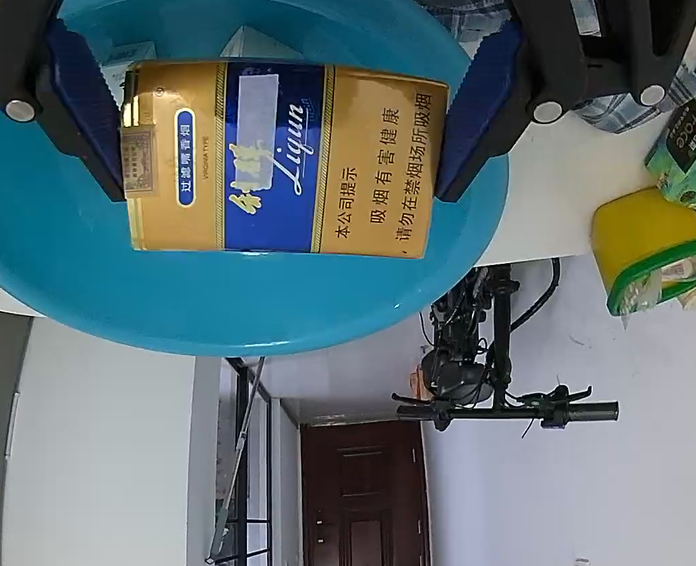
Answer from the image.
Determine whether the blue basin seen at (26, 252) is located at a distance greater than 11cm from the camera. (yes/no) yes
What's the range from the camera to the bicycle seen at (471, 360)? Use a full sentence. The distance from the camera to the bicycle seen at (471, 360) is 123.7cm.
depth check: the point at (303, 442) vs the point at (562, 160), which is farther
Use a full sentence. Comparing the point at (303, 442) with the point at (562, 160), the object at greater depth is the point at (303, 442).
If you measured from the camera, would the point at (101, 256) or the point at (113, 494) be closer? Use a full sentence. Comparing how far the point at (101, 256) and the point at (113, 494) are from the camera, the nearer is the point at (101, 256).
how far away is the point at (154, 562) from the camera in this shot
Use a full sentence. From where the picture was taken, the point at (154, 562) is about 108.9cm away.
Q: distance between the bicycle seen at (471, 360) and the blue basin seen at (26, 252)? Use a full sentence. Between the bicycle seen at (471, 360) and the blue basin seen at (26, 252), the distance is 120.6cm.
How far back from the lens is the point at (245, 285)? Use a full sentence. Seen from the camera, the point at (245, 285) lies at a depth of 36.2cm.
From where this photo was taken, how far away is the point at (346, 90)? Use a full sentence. Looking through the camera, the point at (346, 90) is about 9.7cm away.
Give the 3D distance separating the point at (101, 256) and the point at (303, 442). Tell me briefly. Straight-line distance, the point at (101, 256) to the point at (303, 442): 394.5cm.
